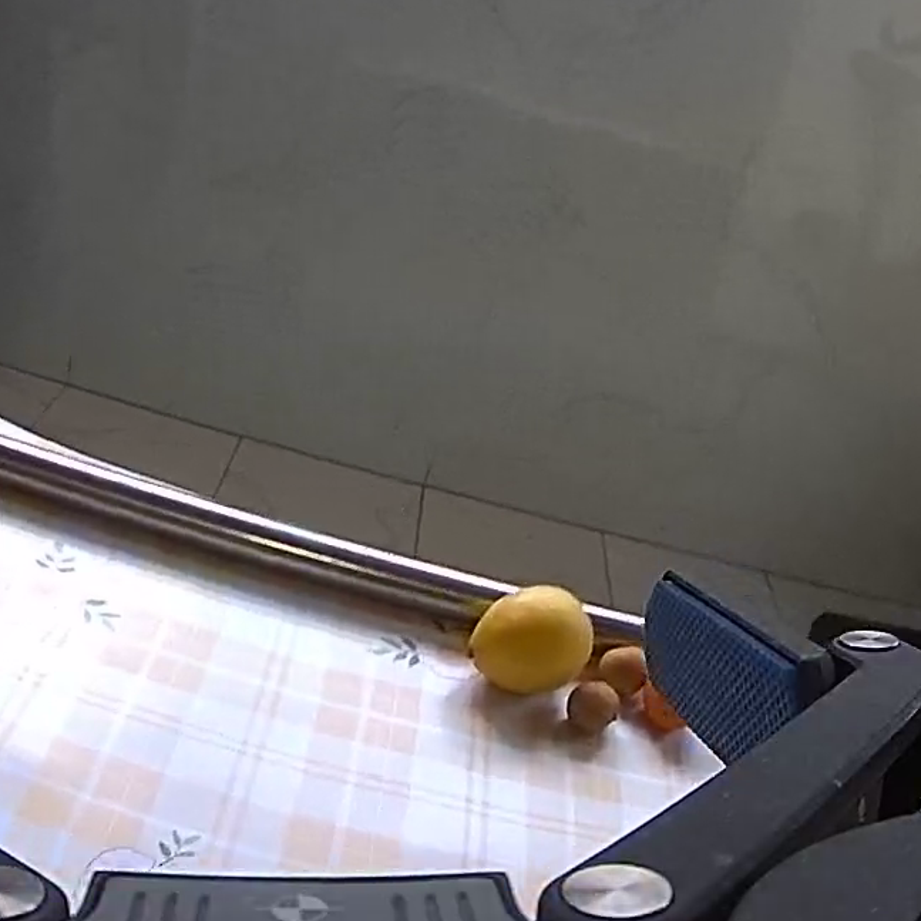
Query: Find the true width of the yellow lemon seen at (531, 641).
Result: 2.4 in
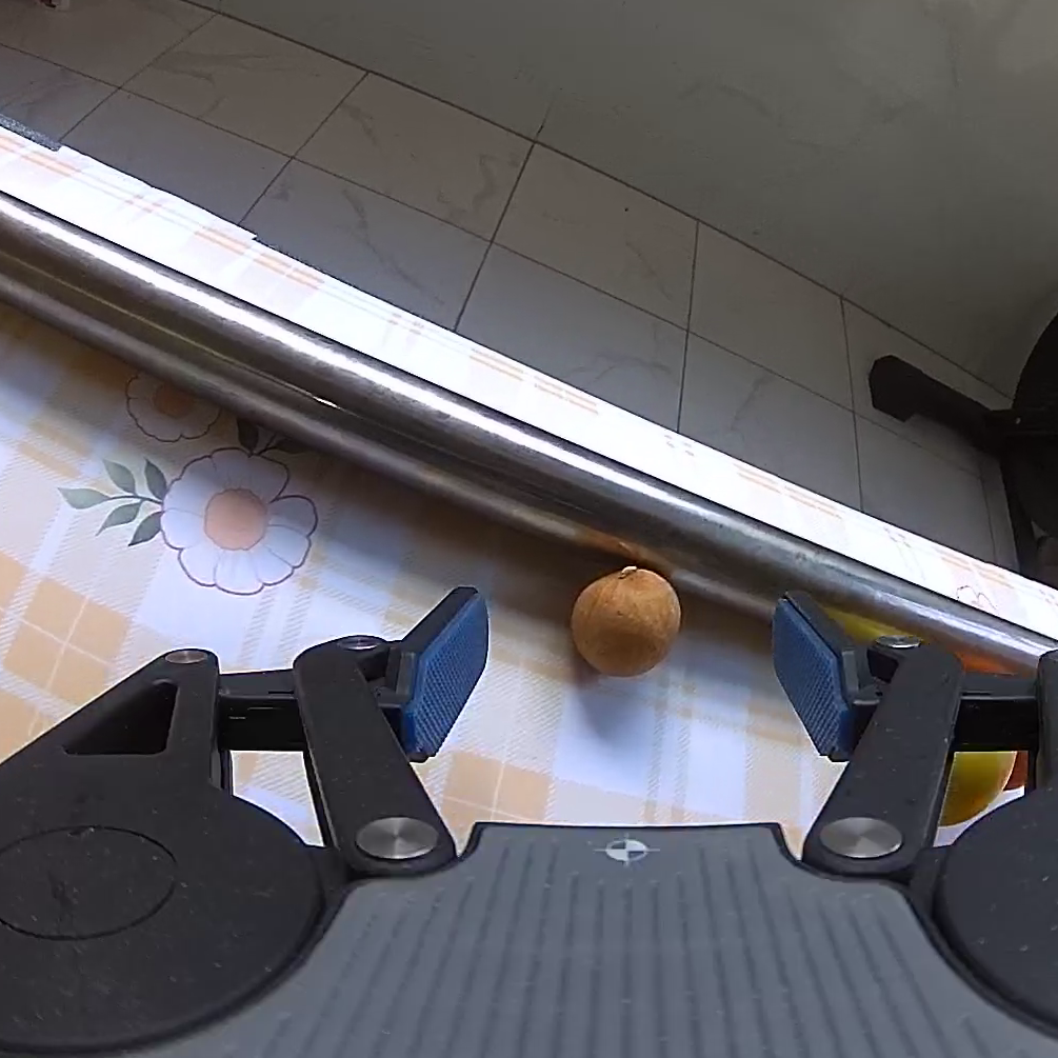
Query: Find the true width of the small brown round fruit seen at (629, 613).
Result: 1.1 in
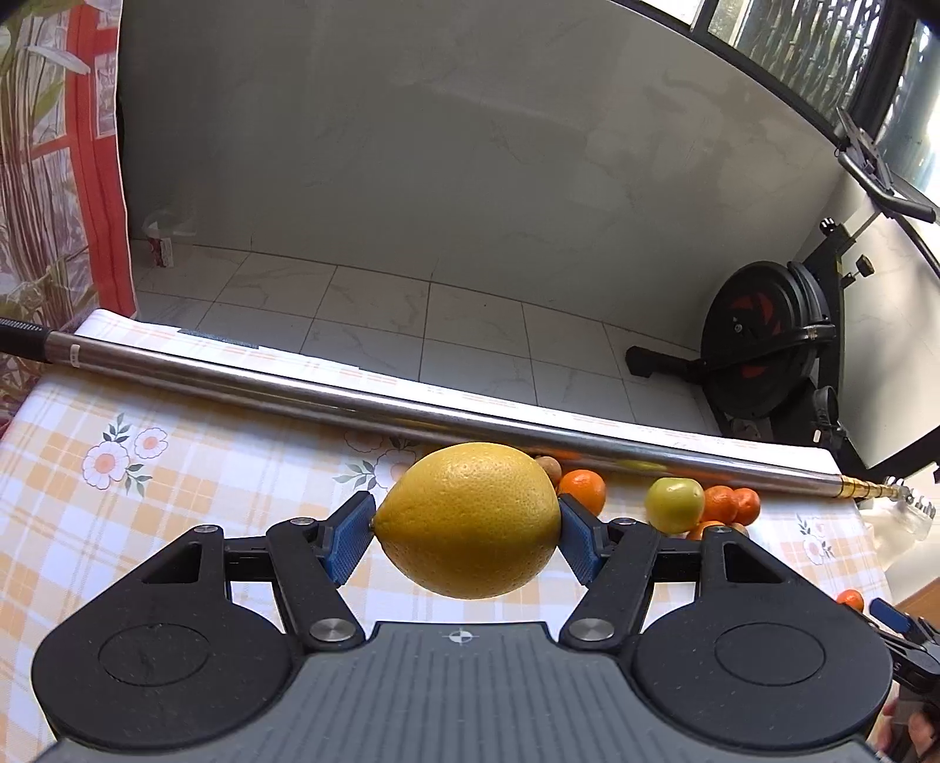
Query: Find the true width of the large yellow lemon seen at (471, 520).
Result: 2.1 in
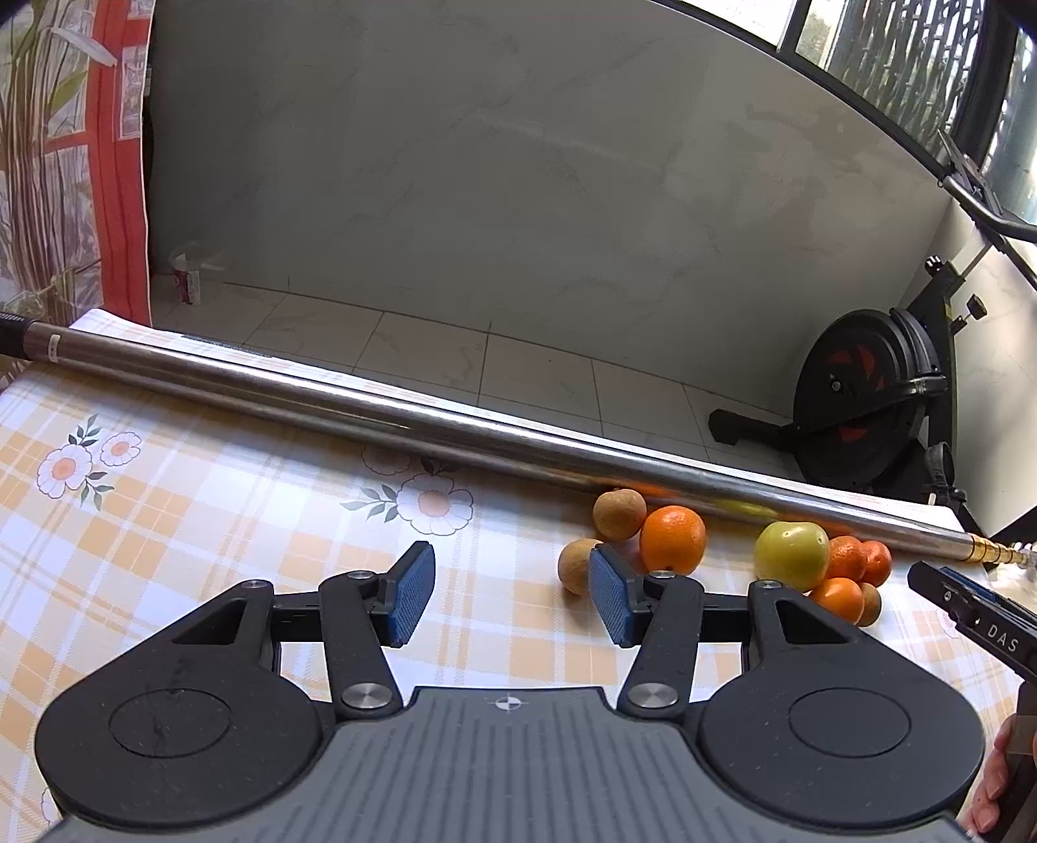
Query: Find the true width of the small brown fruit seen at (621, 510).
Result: 1.1 in
